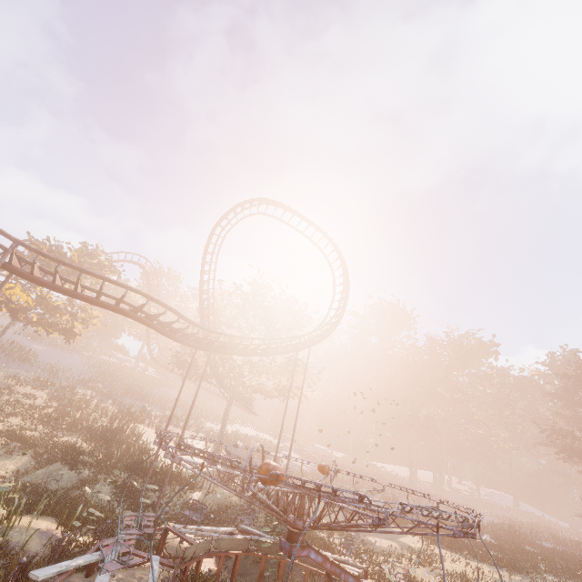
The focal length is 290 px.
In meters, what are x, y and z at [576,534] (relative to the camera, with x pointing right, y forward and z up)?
(53.55, 54.66, -45.69)

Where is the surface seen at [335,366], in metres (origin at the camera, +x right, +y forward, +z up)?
(9.22, 60.84, -15.88)

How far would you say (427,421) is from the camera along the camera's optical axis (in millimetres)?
54250

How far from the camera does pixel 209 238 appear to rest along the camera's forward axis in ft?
83.7

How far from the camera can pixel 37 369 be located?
118ft

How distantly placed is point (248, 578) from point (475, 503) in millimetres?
78691

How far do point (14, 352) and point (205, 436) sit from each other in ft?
84.0

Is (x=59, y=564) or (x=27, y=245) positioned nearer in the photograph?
(x=59, y=564)

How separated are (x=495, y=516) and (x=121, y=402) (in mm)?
69059

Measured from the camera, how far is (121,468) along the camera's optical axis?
703 inches

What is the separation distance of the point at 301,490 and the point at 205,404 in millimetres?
62165

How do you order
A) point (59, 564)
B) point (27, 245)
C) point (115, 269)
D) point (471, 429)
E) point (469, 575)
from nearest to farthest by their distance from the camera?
point (59, 564) < point (27, 245) < point (469, 575) < point (115, 269) < point (471, 429)

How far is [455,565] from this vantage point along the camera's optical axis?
16.8 m

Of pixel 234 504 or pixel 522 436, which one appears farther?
pixel 522 436

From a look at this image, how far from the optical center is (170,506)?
1641 centimetres

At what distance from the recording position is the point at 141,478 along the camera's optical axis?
17.5 metres

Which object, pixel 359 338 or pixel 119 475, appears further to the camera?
pixel 359 338

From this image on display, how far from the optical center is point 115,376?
49156mm

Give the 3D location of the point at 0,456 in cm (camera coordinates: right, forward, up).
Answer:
(-1641, 1644, -937)

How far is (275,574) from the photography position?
1142 cm

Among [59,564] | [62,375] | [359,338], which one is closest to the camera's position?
[59,564]

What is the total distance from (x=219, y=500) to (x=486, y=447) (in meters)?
84.3

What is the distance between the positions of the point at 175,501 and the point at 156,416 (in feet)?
68.9
